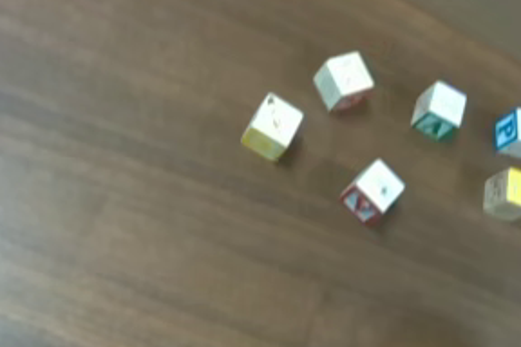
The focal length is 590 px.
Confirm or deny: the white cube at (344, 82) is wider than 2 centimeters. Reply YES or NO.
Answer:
YES
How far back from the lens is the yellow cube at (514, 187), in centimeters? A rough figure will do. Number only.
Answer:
47
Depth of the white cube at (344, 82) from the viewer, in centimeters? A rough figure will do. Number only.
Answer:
44
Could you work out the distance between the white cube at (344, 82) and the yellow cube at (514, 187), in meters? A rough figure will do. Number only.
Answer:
0.16
